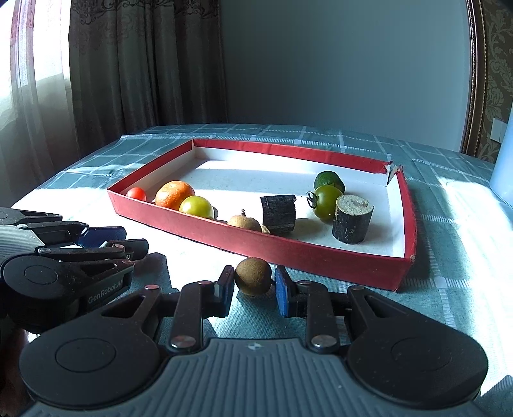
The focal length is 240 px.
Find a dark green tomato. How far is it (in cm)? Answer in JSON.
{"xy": [323, 199], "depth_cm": 22.6}
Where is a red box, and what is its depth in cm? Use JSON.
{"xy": [259, 167], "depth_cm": 34.7}
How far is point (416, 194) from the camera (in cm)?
27.8
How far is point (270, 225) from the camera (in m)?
0.206
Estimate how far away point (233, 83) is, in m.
1.184
